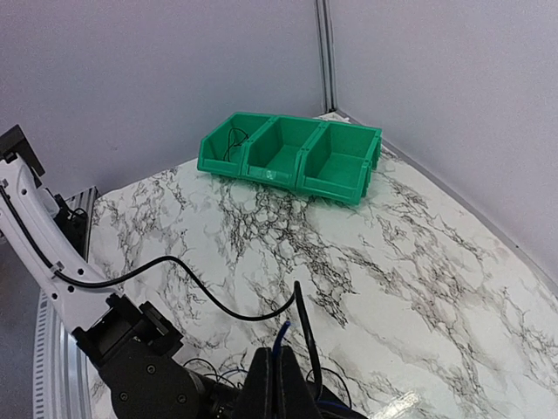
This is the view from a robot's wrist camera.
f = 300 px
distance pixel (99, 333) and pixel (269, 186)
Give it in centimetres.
About 44.9 centimetres apart.
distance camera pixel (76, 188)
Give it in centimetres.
I'd estimate 71.9 centimetres.
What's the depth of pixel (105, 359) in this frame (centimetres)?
It's roughly 20.8 centimetres from the lens.
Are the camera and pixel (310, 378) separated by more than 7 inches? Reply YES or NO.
YES
